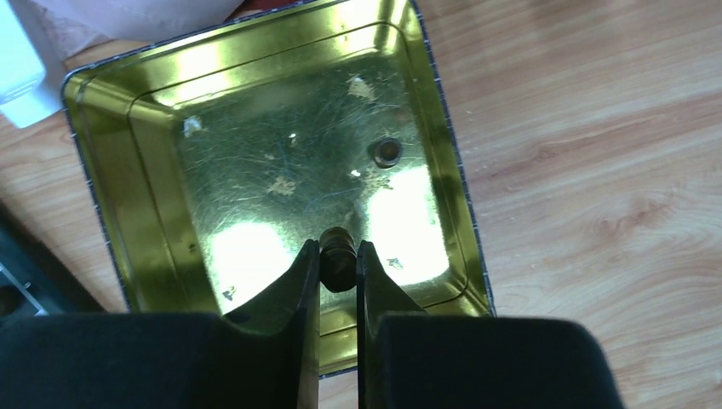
Question: What's the spatial distance between the surface at (443, 182) and the surface at (472, 136)?
Answer: 3.4 cm.

Question: What's the depth of the surface at (443, 182) in this frame?
Answer: 21.4 cm.

Question: Distance, the surface at (348, 139) to the surface at (54, 72)?
Answer: 16.9 cm.

